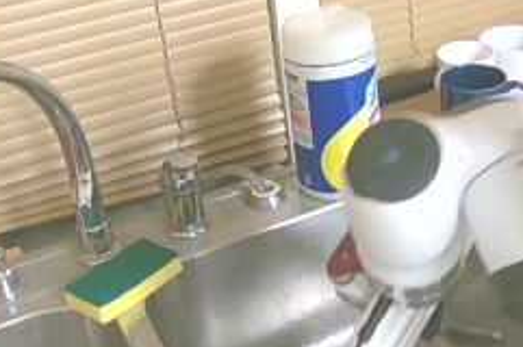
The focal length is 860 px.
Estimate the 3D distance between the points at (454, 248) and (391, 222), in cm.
9.4
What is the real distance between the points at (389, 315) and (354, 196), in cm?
15.4
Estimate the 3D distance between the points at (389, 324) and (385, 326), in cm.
0.4
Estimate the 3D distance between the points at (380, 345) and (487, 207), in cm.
16.6
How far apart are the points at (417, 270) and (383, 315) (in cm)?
6.6
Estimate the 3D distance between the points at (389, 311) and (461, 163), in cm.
17.2
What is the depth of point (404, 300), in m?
0.701
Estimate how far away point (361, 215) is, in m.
0.620
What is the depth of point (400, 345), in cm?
73.6
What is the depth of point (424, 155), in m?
0.598
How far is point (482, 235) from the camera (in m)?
0.629
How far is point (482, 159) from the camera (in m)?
0.620
